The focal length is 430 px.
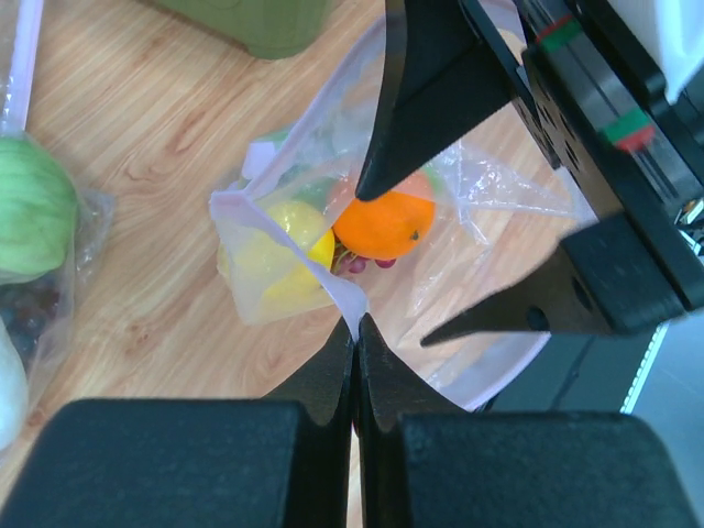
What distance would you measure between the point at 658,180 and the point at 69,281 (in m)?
0.351

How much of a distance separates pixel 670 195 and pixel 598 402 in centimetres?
40.2

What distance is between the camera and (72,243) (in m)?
0.296

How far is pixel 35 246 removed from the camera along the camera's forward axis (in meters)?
0.274

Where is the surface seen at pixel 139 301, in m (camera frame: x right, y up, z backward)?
(-0.180, -0.028, -0.349)

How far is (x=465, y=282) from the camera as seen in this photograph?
41.5 cm

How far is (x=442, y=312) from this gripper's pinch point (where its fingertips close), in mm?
268

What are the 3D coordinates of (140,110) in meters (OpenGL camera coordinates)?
(-0.196, 0.140, -0.379)

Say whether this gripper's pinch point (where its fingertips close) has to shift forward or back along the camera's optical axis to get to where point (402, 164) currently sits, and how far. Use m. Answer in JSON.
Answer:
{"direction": "forward", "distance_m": 0.041}

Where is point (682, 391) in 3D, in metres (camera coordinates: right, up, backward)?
(0.334, -0.128, -0.439)

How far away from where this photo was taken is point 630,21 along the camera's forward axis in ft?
0.272

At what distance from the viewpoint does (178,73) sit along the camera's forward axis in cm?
39.4

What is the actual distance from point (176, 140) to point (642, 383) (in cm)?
50.9

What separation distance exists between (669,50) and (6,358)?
33.6 cm

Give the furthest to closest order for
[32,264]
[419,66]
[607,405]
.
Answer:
[607,405]
[32,264]
[419,66]

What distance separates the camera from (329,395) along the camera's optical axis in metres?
0.081

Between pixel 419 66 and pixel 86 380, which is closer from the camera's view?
pixel 419 66

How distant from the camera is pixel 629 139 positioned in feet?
0.274

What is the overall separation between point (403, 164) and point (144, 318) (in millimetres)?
265

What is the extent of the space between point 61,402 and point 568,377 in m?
0.439

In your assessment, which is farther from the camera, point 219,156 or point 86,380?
point 219,156

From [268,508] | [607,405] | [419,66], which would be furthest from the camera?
[607,405]

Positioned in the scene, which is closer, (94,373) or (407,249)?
(407,249)

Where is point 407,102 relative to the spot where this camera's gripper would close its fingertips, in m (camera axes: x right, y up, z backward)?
(0.018, 0.080, -0.005)

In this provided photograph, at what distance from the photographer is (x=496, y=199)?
1.446 ft

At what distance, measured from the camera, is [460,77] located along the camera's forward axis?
153mm

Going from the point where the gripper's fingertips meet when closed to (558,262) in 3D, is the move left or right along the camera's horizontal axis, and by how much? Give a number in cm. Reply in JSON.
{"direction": "right", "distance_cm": 4.5}
